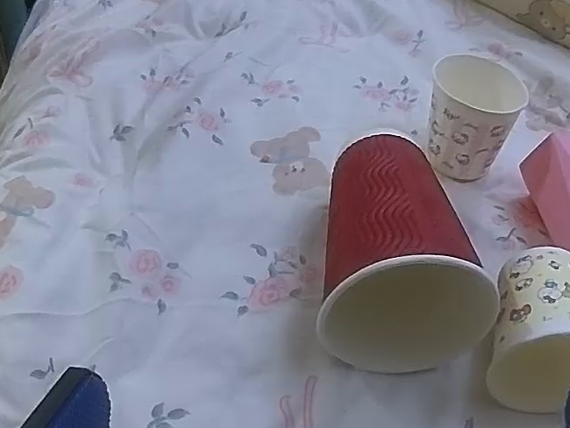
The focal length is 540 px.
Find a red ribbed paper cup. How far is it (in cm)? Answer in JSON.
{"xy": [408, 288], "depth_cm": 23.9}
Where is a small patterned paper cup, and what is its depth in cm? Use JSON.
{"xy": [549, 337], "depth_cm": 23.2}
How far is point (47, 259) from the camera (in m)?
0.279
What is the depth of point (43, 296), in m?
0.263
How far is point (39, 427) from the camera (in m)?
0.082
